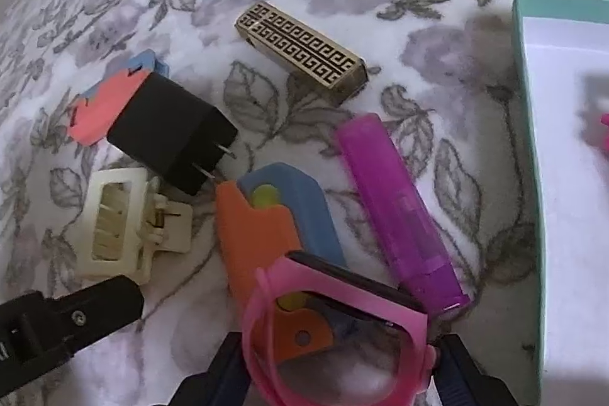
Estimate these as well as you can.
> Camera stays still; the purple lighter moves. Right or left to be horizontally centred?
left
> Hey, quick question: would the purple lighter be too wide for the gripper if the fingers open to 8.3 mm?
yes
